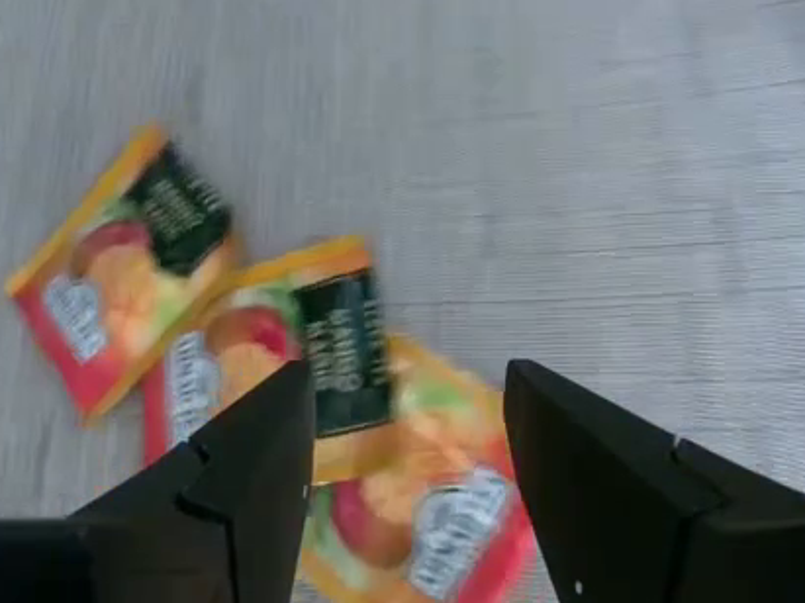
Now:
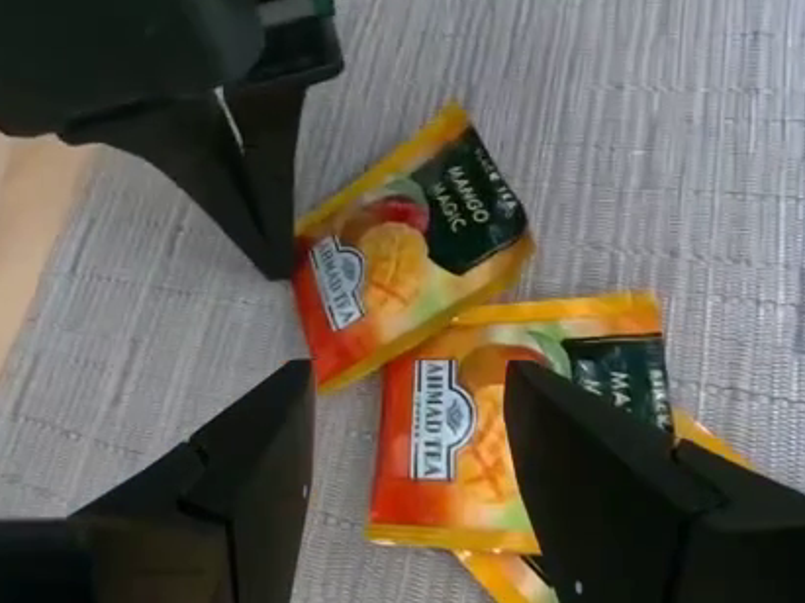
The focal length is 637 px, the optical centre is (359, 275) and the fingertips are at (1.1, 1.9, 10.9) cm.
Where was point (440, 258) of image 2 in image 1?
[167, 267]
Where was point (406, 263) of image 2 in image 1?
[137, 280]
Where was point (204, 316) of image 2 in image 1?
out of view
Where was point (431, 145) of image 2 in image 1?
[135, 167]
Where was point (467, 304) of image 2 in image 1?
[202, 298]
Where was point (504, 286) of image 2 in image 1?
[229, 273]
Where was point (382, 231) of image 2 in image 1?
[108, 257]
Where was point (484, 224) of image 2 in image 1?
[199, 226]
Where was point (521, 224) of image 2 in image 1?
[228, 219]
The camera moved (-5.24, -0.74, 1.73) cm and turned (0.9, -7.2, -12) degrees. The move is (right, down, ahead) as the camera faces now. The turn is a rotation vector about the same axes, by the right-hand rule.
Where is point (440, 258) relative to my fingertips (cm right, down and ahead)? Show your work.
Match in image 1: (167, 267)
Lens distortion: small
Without the rotation = (167, 267) rotated by (-0.9, 7.2, 12) degrees = (256, 247)
Shift in x = 256 − 440 = -184 px
Pixels from centre = 256 − 359 = -103 px
Depth = (focal length × move right − pixels from centre × move ahead) ÷ shift = (637 × (-5.24) − (-103) × 1.73) ÷ (-184) = (-3337.88 − (-178.19)) ÷ (-184) = -3159.69 ÷ (-184) = 17.2 cm
Right of the camera = (x − centre x) × depth ÷ focal length = (440 − 359) × 17.2 ÷ 637 = 2.2 cm
Down from the camera = (y − centre y) × depth ÷ focal length = (258 − 275) × 17.2 ÷ 637 = -0.5 cm
From the fingertips = (right, down, depth) − fingertips = (2.2, -0.5, 17.2) − (1.1, 1.9, 10.9) = (1.1, -2.4, 6.3) cm
Between the fingers? no
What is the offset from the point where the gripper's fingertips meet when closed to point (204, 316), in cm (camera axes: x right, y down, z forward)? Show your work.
Match in image 1: out of view, so can't triangulate
Depth by eye ≈ 21.4 cm
Right of the camera = (x − centre x) × depth ÷ focal length = (204 − 359) × 21.4 ÷ 637 = -5.2 cm
Down from the camera = (y − centre y) × depth ÷ focal length = (316 − 275) × 21.4 ÷ 637 = 1.4 cm
From the fingertips = (right, down, depth) − fingertips = (-5.2, 1.4, 21.4) − (1.1, 1.9, 10.9) = (-6.3, -0.5, 10.5) cm
Between the fingers? no
